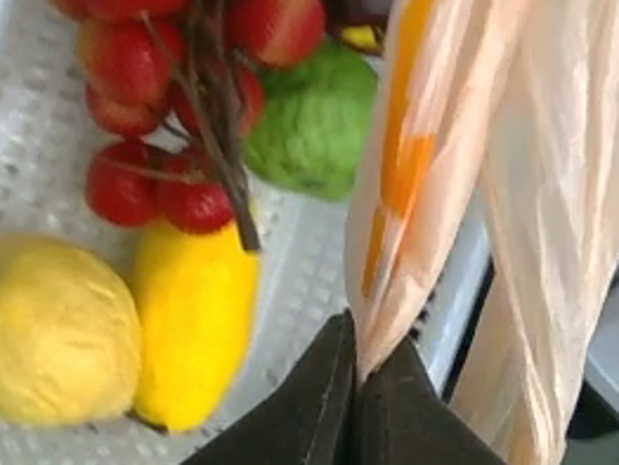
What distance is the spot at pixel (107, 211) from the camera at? 39.2 centimeters
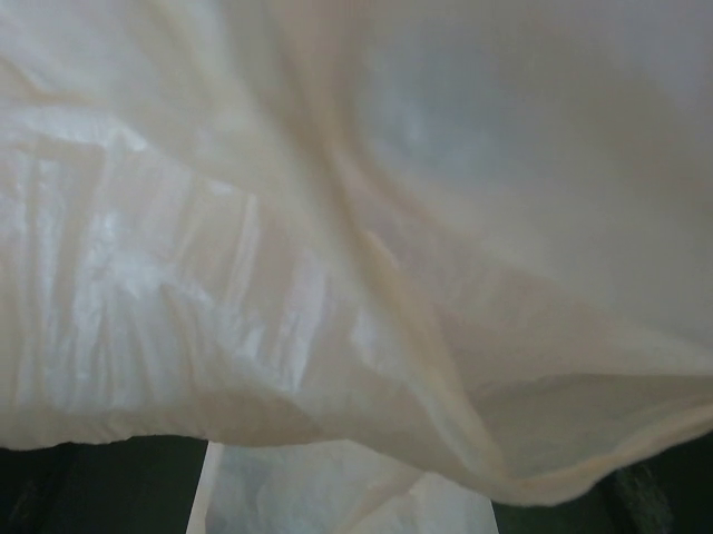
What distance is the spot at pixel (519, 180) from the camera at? 17.3 centimeters
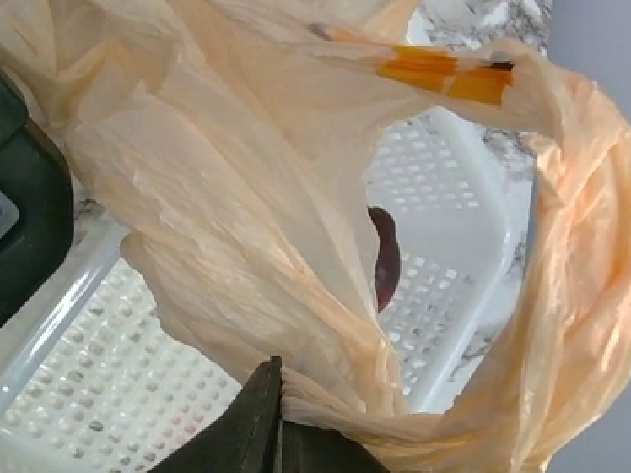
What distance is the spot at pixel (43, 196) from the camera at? 15.5 centimeters
